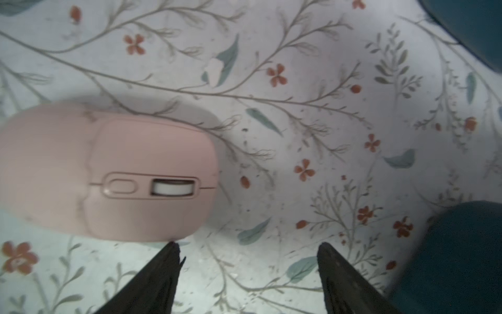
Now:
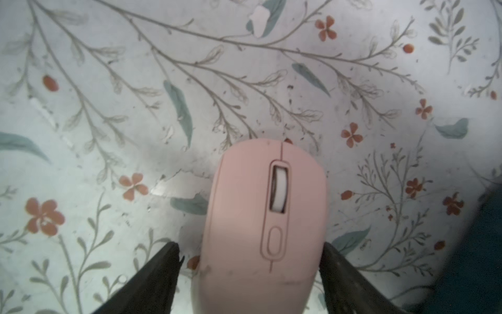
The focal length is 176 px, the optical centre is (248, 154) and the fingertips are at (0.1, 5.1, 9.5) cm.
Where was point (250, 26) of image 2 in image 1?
[205, 77]
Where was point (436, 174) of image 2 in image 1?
[386, 201]
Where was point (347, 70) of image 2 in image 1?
[298, 111]
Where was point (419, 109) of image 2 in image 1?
[368, 143]
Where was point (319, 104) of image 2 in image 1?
[272, 144]
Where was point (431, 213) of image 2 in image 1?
[382, 237]
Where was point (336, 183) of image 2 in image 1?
[291, 214]
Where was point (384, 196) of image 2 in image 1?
[337, 223]
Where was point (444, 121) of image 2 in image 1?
[392, 153]
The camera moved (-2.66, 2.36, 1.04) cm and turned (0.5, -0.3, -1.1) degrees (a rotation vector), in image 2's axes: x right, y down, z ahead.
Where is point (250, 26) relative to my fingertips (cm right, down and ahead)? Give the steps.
Match in image 1: (205, 77)
Lens distortion: small
Corrected for the turn = (205, 77) rotated by (-0.5, 0.3, 1.1) degrees = (208, 78)
Disparity in y = 78 − 26 = 52 px
Pixels from centre = 78 − 154 = -76 px
Depth = (focal length × move down − pixels from centre × move ahead) ÷ disparity = (176 × 2.36 − (-76) × 1.04) ÷ 52 = (415.36 − (-79.04)) ÷ 52 = 494.4 ÷ 52 = 9.5 cm
Right of the camera ≈ 0.1 cm
Down from the camera ≈ -6.4 cm
Offset = (right, down, depth) − fingertips = (0.1, -6.4, 9.5) − (0.1, 5.1, 9.5) = (0.0, -11.5, 0.0) cm
Between the fingers? no
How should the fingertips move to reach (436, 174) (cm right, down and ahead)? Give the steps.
Match in image 1: (386, 201)
Lens distortion: small
Corrected for the turn = (386, 201) rotated by (-0.5, 0.3, 1.1) degrees = (387, 206)
Disparity in x = 387 − 436 = -49 px
Pixels from centre = 387 − 248 = 139 px
Depth = (focal length × move right − pixels from centre × move ahead) ÷ disparity = (176 × (-2.66) − 139 × 1.04) ÷ (-49) = (-468.16 − 144.56) ÷ (-49) = -612.72 ÷ (-49) = 12.5 cm
Right of the camera = (x − centre x) × depth ÷ focal length = (436 − 248) × 12.5 ÷ 176 = 13.4 cm
Down from the camera = (y − centre y) × depth ÷ focal length = (174 − 154) × 12.5 ÷ 176 = 1.4 cm
Offset = (right, down, depth) − fingertips = (13.4, 1.4, 12.5) − (0.1, 5.1, 9.5) = (13.3, -3.7, 3.0) cm
Between the fingers? no
